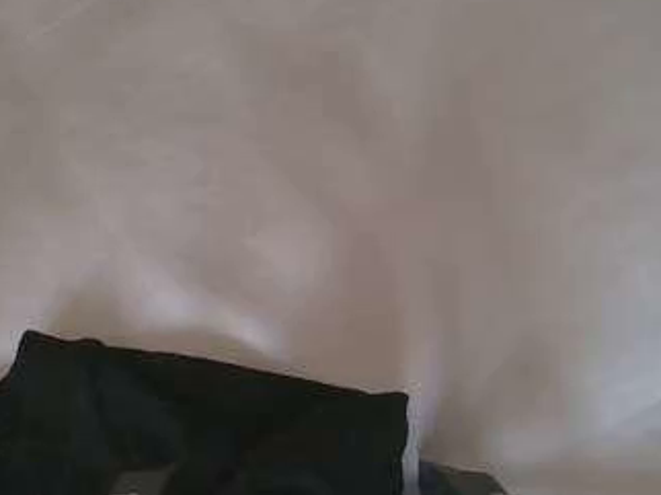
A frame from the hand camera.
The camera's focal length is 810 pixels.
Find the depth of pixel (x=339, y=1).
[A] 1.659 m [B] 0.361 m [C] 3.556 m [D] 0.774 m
B
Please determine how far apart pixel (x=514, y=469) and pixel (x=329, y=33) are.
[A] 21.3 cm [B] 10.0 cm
A
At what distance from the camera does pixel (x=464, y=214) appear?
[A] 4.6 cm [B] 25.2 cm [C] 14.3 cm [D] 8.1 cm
B
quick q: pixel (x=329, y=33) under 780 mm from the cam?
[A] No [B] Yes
B
